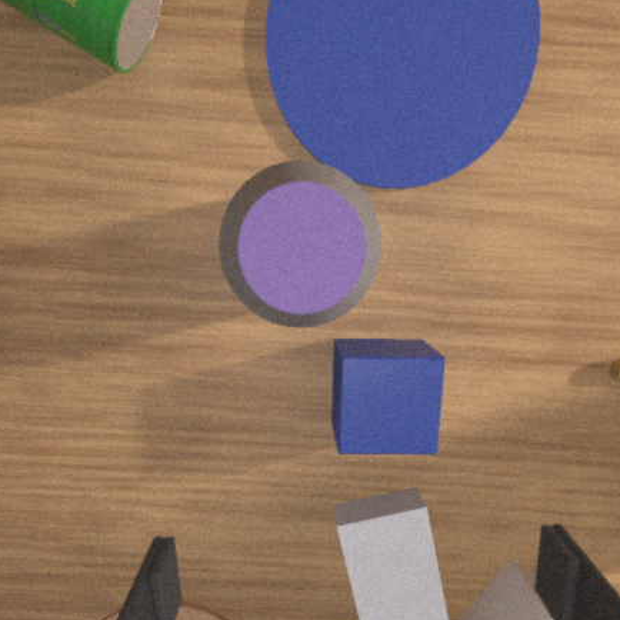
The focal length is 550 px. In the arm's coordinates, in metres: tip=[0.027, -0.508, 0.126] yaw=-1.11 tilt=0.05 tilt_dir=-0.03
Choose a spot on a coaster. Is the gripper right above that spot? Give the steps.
Coaster: at (400, 73)
Where the gripper would land: (326, 409)
Error right in the picture ≈ 0.032 m
Error up in the picture ≈ 0.135 m
Picture right, in the arm's axes = (cos(yaw), sin(yaw)) = (cos(-1.11), sin(-1.11)) = (0.445, -0.896)
Picture up, in the arm's axes = (-sin(yaw), cos(yaw)) = (0.896, 0.445)
Move = error right × picture right + error up × picture up = 0.032 × (0.445, -0.896) + 0.135 × (0.896, 0.445) = (0.135, 0.031) m
New position = tip + move = (0.027, -0.508) + (0.135, 0.031) = (0.162, -0.477) m
Length of the move = √(0.135² + 0.031²) = 0.139 m
Lined up (within 0.02 m)? 0.139 ≥ 0.02, so no
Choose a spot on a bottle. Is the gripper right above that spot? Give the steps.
Bottle: at (300, 243)
Where the gripper would land: (326, 409)
Error right in the picture ≈ -0.010 m
Error up in the picture ≈ 0.075 m
Picture right, in the arm's axes = (cos(yaw), sin(yaw)) = (cos(-1.11), sin(-1.11)) = (0.445, -0.896)
Picture up, in the arm's axes = (-sin(yaw), cos(yaw)) = (0.896, 0.445)
Move = error right × picture right + error up × picture up = -0.010 × (0.445, -0.896) + 0.075 × (0.896, 0.445) = (0.063, 0.042) m
New position = tip + move = (0.027, -0.508) + (0.063, 0.042) = (0.090, -0.466) m
Length of the move = √(0.063² + 0.042²) = 0.076 m
Lined up (within 0.02 m)? 0.076 ≥ 0.02, so no
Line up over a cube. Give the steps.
Cube: at (386, 396)
Where the gripper would land: (326, 409)
Error right in the picture ≈ 0.021 m
Error up in the picture ≈ 0.018 m
Picture right, in the arm's axes = (cos(yaw), sin(yaw)) = (cos(-1.11), sin(-1.11)) = (0.445, -0.896)
Picture up, in the arm's axes = (-sin(yaw), cos(yaw)) = (0.896, 0.445)
Move = error right × picture right + error up × picture up = 0.021 × (0.445, -0.896) + 0.018 × (0.896, 0.445) = (0.025, -0.011) m
New position = tip + move = (0.027, -0.508) + (0.025, -0.011) = (0.052, -0.519) m
Length of the move = √(0.025² + (-0.011)²) = 0.027 m
Lined up already (within 0.02 m)? 0.027 ≥ 0.02, so no
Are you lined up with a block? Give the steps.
Block: at (396, 582)
Where the gripper would land: (326, 409)
Error right in the picture ≈ 0.029 m
Error up in the picture ≈ -0.077 m
Picture right, in the arm's axes = (cos(yaw), sin(yaw)) = (cos(-1.11), sin(-1.11)) = (0.445, -0.896)
Picture up, in the arm's axes = (-sin(yaw), cos(yaw)) = (0.896, 0.445)
Move = error right × picture right + error up × picture up = 0.029 × (0.445, -0.896) + (-0.077) × (0.896, 0.445) = (-0.056, -0.060) m
New position = tip + move = (0.027, -0.508) + (-0.056, -0.060) = (-0.029, -0.568) m
Length of the move = √((-0.056)² + (-0.060)²) = 0.082 m
Lined up (within 0.02 m)? 0.082 ≥ 0.02, so no
